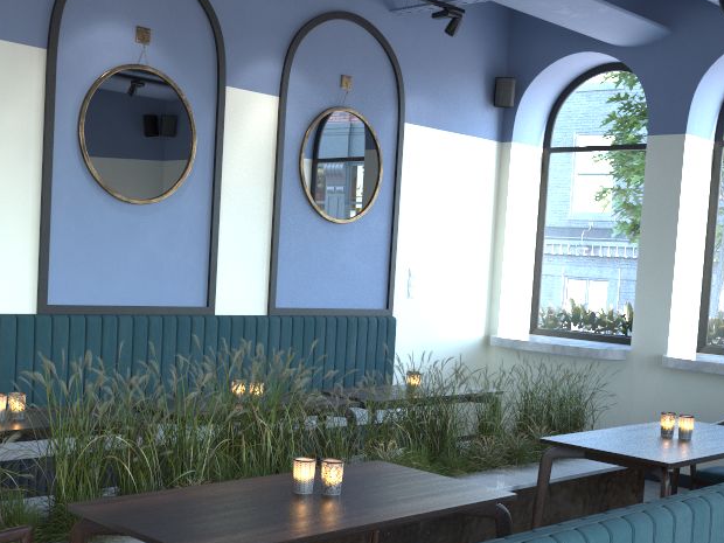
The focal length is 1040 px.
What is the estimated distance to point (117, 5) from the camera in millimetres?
6358

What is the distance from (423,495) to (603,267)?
5727 millimetres

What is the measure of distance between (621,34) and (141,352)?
4.30m

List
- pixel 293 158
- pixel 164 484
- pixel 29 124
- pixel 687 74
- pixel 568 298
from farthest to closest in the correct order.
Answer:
1. pixel 568 298
2. pixel 687 74
3. pixel 293 158
4. pixel 29 124
5. pixel 164 484

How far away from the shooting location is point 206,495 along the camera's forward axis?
3.43m

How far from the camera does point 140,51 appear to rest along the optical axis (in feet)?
21.3

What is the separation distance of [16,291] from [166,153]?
1.33m

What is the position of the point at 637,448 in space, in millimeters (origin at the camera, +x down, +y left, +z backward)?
(849, -1315, -4930)

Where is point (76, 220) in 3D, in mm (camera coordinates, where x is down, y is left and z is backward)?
(-306, 1712, -6210)

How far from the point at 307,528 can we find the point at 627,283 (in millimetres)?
6253

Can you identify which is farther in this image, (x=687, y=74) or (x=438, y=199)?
(x=438, y=199)

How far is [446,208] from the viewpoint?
342 inches

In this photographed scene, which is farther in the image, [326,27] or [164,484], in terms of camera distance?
[326,27]

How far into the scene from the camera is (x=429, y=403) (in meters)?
5.50

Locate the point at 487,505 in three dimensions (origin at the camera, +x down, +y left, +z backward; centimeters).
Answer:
(83, -44, -363)

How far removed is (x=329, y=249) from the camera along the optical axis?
7.74m

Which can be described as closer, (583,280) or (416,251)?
(416,251)

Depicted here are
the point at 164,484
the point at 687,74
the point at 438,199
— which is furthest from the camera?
the point at 438,199

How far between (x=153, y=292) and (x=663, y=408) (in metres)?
4.03

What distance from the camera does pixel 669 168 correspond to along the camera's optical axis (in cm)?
806

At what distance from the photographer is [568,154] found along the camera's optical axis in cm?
928

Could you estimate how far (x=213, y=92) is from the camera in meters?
6.90

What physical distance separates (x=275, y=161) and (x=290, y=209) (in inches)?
14.3
